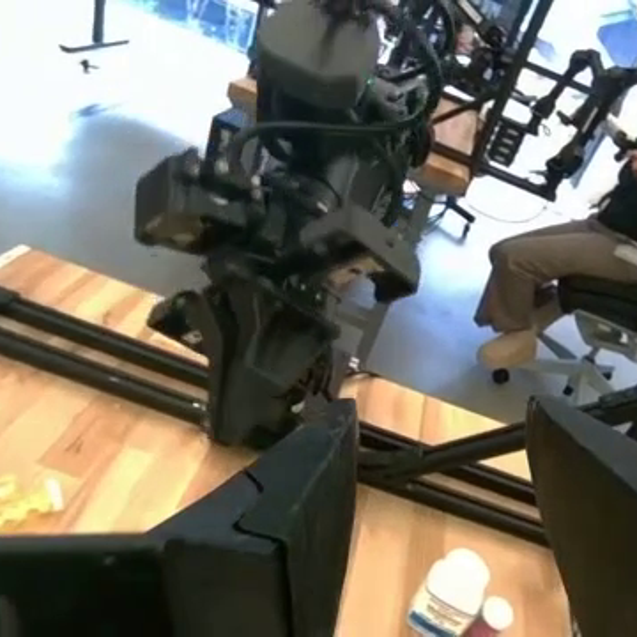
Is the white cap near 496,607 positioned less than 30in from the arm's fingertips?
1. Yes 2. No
1
